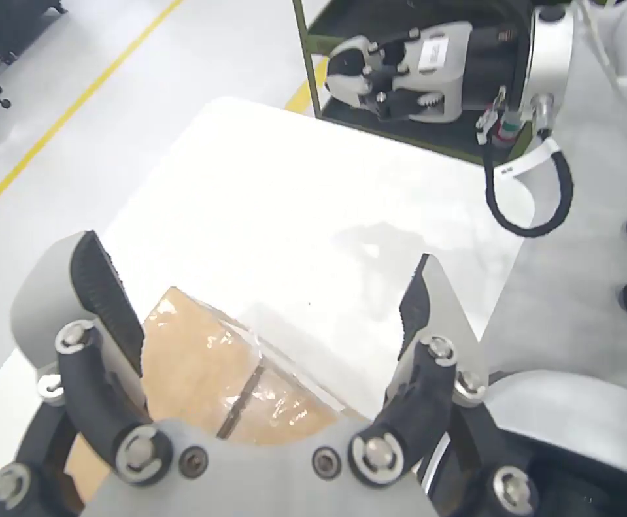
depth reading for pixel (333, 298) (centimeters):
42.9
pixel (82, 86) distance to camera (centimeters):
176.8
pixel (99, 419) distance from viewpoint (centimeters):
6.1
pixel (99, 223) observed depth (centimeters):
131.7
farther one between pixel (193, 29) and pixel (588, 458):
pixel (193, 29)
